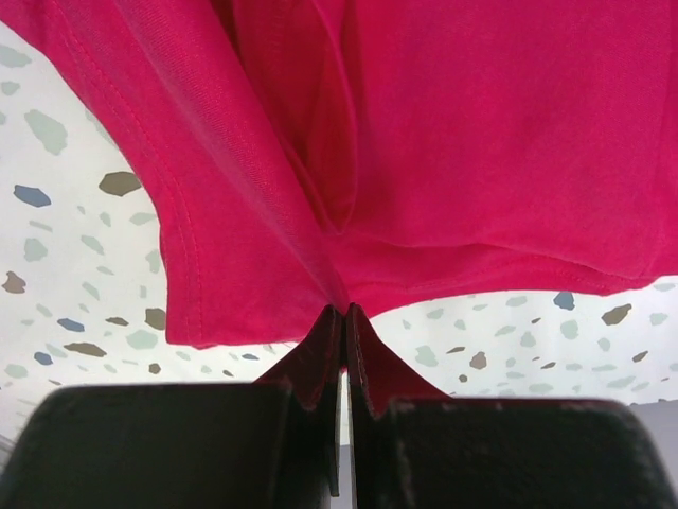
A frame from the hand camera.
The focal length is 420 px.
Of point <236, 295> and point <476, 225>, the more remote from the camera is point <236, 295>.
Measured point to point, point <236, 295> and point <307, 47> are one hundred thirty-one millimetres apart.
Point <178, 416> sits thirty-two millimetres from the camera.
The direct distance between point <178, 416> and point <226, 109> works out to one hundred twenty-one millimetres.
Of point <307, 47> and point <450, 232>, the one in front from the camera's view is point <307, 47>.
